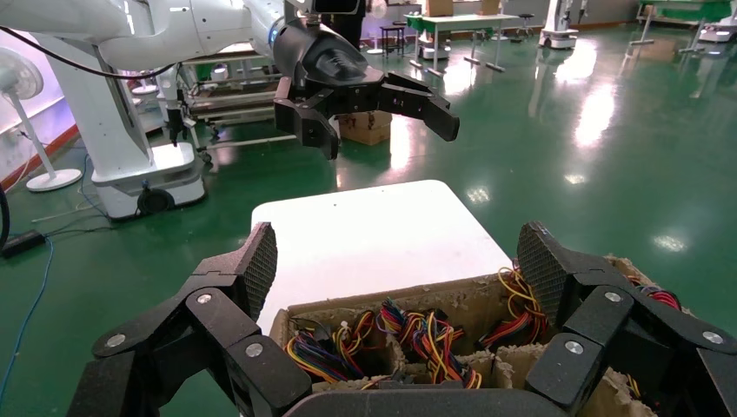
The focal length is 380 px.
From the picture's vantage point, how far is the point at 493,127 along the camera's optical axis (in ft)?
10.577

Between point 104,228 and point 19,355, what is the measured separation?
0.880 m

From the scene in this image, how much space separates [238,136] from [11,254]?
1.706 m

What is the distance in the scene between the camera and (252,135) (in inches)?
129.54

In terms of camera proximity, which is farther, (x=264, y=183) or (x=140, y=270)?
(x=264, y=183)

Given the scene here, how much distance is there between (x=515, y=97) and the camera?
12.437ft

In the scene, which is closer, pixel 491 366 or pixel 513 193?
pixel 491 366

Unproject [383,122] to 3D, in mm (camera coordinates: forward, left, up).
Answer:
(3037, -101, 725)

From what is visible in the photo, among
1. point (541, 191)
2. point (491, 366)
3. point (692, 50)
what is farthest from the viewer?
point (692, 50)

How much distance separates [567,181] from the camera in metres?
2.455

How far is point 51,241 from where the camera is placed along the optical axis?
7.028ft

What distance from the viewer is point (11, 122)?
2.916 metres

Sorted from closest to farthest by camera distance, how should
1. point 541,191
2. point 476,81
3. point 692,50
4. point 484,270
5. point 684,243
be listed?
point 484,270 → point 684,243 → point 541,191 → point 476,81 → point 692,50

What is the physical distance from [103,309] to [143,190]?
77.5 cm

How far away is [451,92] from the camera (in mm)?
4012

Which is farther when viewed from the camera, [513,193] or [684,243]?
[513,193]

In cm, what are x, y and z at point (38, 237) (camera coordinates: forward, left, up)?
(212.3, 188.0, -14.2)

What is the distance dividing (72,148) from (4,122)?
1.509ft

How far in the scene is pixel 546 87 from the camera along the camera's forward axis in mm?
4017

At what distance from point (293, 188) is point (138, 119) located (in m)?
0.970

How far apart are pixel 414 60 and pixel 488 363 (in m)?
5.352

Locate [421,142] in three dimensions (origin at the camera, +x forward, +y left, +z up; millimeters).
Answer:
(3026, -405, 556)

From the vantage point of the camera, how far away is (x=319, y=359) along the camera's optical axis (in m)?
0.325
